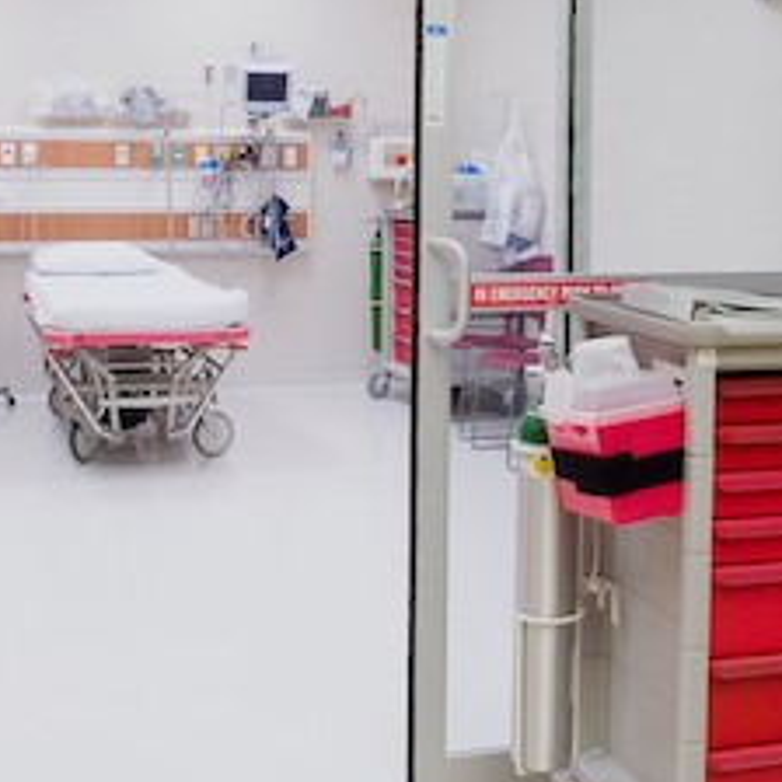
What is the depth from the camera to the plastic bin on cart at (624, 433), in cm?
266.0
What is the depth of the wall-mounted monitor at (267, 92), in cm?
906.2
